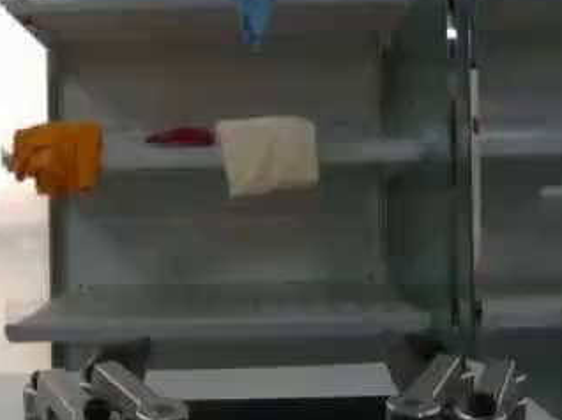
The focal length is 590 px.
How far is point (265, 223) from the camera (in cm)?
158.0
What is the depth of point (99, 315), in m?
1.29
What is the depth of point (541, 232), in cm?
152.3
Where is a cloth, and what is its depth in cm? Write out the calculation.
Pixel: (271, 159)
Edges: (222, 159), (315, 150)
Size in pixels = √((315 − 222)² + (159 − 150)²) = 93 px
True size ≈ 19.3 cm
Depth = focal length × true size ÷ size in pixels = 590 × 19.3 ÷ 93 = 122.4 cm
